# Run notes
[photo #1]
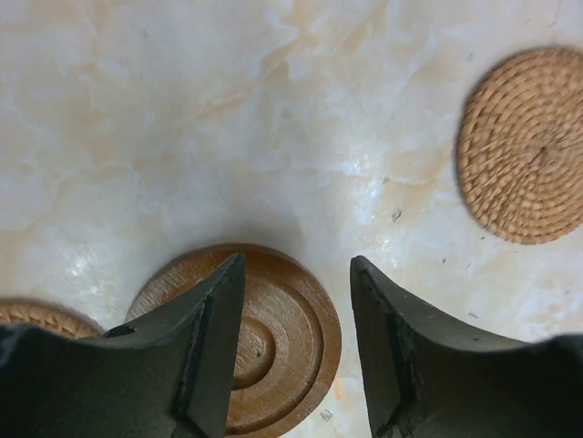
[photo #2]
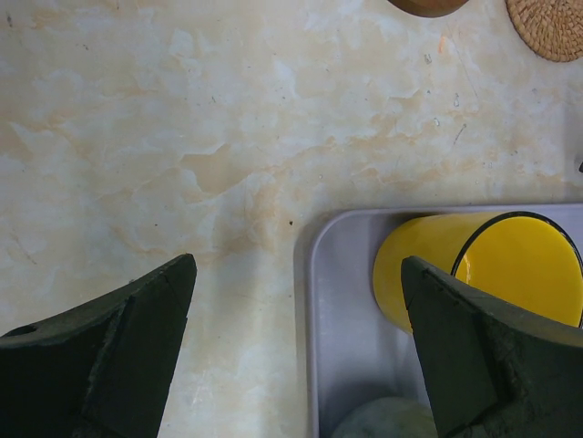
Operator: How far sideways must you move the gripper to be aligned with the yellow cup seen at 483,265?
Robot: Relative to the jaws, the side-to-side position of the yellow cup seen at 483,265 is 129 millimetres right.
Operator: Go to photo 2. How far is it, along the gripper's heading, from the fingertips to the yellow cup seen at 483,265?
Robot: Along the gripper's pointing direction, the yellow cup seen at 483,265 lies ahead of the fingertips by 54 millimetres.
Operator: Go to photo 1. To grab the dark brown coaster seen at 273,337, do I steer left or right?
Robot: For alignment with the dark brown coaster seen at 273,337, the direction of travel is left.
